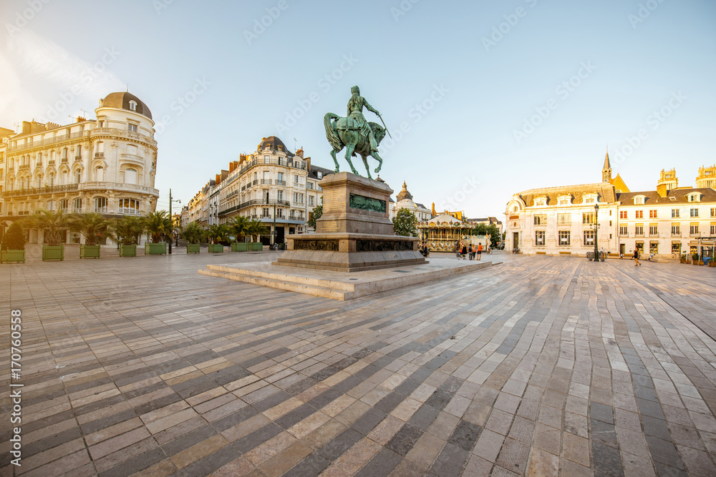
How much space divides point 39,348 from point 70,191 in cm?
4637

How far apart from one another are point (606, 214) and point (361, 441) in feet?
207

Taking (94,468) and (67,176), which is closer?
(94,468)

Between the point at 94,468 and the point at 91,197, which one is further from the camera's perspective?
the point at 91,197

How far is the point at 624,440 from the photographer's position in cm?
224

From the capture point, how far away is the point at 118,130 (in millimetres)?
36125

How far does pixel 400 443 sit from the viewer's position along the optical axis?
7.23 feet

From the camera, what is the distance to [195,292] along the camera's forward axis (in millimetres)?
7945

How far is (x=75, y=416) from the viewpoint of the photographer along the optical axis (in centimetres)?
244

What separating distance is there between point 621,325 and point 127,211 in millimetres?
46766

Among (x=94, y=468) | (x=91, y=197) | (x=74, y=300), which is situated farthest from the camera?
(x=91, y=197)

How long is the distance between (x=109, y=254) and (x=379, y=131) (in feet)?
81.4

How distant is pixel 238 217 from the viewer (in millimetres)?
39406

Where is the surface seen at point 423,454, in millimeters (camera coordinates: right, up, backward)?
(482, -1592, -2088)

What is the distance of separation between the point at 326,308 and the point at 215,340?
8.12 feet

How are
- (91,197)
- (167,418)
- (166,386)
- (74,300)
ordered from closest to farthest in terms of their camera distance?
(167,418), (166,386), (74,300), (91,197)

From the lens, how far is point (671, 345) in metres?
4.42

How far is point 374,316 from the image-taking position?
5.72 metres

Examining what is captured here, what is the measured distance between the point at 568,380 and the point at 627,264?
32891 millimetres

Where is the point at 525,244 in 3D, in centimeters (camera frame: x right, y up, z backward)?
(3231, -124, -5456)

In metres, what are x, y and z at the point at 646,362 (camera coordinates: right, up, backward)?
(3.82, -1.65, -3.75)

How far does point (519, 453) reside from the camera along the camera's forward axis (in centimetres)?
210

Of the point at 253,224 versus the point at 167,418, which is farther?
the point at 253,224
